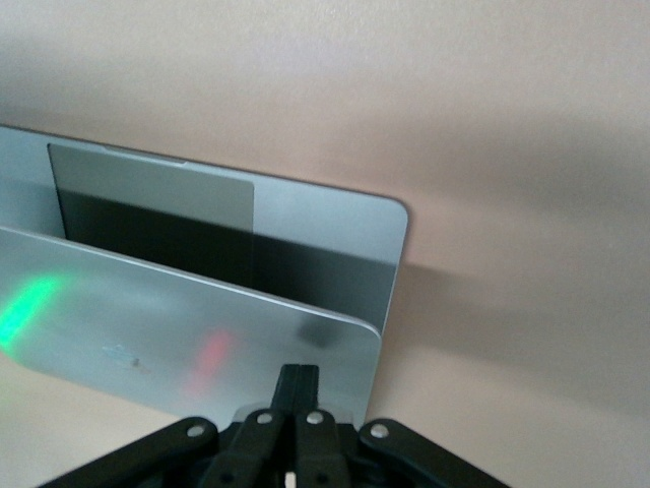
How far away from the viewer does the trackpad seen at <153, 203> sit, in cm? No need to be exact. Return JSON. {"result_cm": 23}
Point <135, 145> or point <176, 27>, farther from camera? Return JSON. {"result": "point <135, 145>"}
Depth to point <108, 23>, please. (in cm) No need to be exact. Return JSON. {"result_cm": 20}
Quick check: how far is the trackpad seen at <153, 203> from point <135, 145>, in cm? No need to be exact. Return JSON. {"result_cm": 3}
Could you tell me how far apart point <108, 23> and point <598, 380> really are, in cm? No need to be exact. Return JSON. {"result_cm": 33}
What's the distance to point <539, 291> from the camera position, in cm? No need to be exact. Return JSON. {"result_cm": 20}
Quick sanity check: point <381, 77> more than 30 cm out from the camera? Return JSON. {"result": false}
